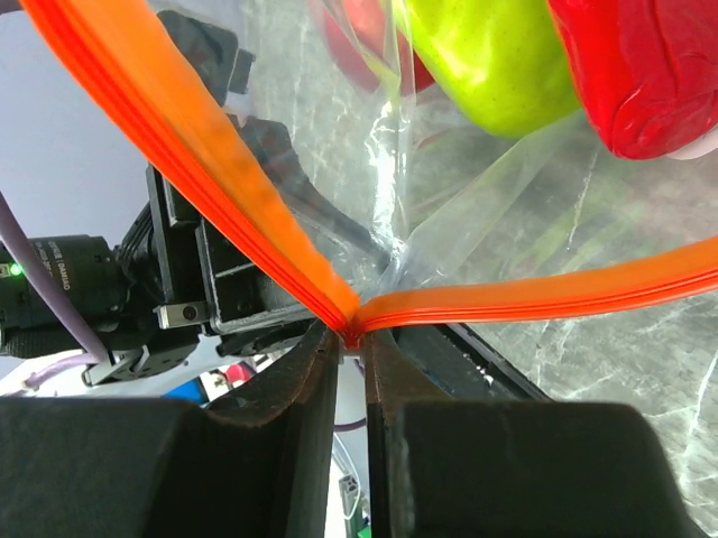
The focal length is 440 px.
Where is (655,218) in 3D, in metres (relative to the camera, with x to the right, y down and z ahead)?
(0.126, -0.021, 0.191)

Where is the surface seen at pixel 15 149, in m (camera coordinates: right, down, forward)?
(-0.419, -0.139, 0.517)

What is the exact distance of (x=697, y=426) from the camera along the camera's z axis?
0.671ft

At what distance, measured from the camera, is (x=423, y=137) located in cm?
31.1

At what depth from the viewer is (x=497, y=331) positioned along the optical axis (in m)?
0.313

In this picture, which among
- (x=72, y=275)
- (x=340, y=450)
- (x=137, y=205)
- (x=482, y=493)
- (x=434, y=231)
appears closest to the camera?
(x=482, y=493)

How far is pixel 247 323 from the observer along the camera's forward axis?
18.5 cm

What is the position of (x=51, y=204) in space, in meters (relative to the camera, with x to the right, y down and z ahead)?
(-0.409, -0.081, 0.563)

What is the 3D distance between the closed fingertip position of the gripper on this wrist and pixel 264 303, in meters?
0.061

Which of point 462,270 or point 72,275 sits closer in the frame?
point 72,275

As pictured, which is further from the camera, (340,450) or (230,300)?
(340,450)

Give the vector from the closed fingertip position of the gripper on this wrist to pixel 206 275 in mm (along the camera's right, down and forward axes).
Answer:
(-65, -15, 43)

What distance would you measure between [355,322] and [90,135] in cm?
57.0

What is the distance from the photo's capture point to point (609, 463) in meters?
0.031

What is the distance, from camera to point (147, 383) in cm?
39.3

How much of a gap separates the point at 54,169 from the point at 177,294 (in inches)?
19.13

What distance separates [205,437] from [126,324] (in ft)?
0.827

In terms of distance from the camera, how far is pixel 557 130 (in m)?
0.218

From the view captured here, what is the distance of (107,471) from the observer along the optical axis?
0.031 metres

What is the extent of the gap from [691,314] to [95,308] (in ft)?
0.941

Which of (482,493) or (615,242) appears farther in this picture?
(615,242)

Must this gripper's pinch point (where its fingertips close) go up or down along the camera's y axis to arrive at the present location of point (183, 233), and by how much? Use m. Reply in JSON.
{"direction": "up", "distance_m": 0.034}

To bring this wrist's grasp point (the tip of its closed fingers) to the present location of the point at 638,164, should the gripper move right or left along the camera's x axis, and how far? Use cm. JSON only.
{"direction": "right", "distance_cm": 12.3}

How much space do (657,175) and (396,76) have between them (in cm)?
14.1

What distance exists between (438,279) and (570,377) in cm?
11.9

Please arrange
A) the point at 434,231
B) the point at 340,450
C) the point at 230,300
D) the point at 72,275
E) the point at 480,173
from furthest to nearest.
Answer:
1. the point at 340,450
2. the point at 434,231
3. the point at 480,173
4. the point at 72,275
5. the point at 230,300

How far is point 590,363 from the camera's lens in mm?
248
